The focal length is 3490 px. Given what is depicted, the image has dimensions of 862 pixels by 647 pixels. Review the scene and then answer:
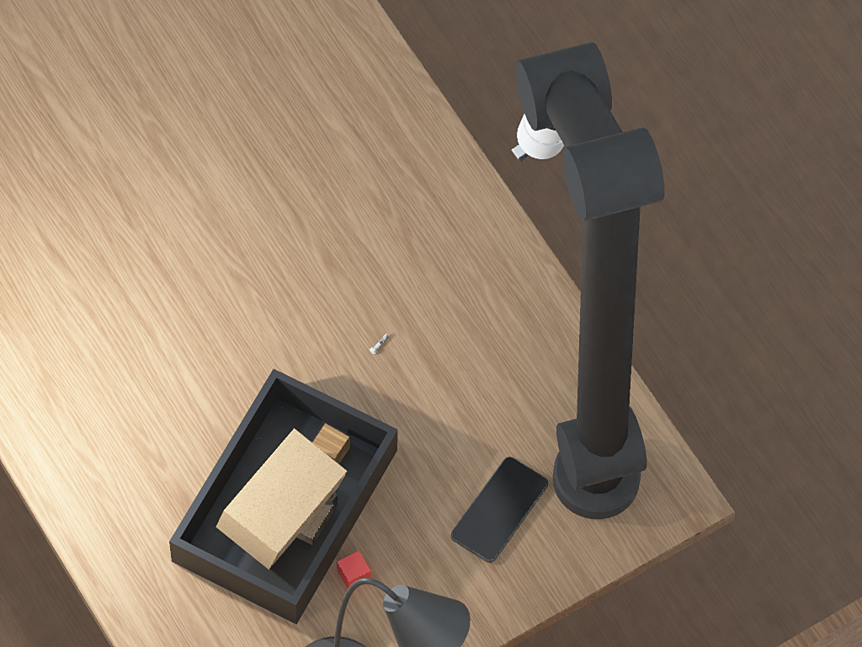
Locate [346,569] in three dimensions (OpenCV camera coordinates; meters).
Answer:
(-0.118, 0.342, 4.871)

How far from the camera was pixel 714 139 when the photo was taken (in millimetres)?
6141

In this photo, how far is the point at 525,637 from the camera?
16.044 ft

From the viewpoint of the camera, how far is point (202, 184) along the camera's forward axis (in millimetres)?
5169

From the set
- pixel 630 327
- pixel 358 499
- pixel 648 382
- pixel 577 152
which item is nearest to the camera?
pixel 577 152

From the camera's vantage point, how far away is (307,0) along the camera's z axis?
5310mm

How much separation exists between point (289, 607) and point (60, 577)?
1.021m

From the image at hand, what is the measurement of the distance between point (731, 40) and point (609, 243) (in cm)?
190.8

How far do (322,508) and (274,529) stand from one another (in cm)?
13.7

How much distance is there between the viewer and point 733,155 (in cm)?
612.8

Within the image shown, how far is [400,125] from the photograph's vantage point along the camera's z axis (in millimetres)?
5219

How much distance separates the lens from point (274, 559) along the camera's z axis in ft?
15.813

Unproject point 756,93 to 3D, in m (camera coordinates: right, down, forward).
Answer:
(0.576, -0.408, 6.184)

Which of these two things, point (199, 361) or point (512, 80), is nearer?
point (199, 361)

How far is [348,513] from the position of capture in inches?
191.51

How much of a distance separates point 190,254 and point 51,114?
0.315 m

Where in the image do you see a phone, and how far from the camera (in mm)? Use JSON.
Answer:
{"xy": [499, 509], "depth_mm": 4944}

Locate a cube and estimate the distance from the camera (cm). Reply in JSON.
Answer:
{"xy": [332, 442], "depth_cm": 494.5}
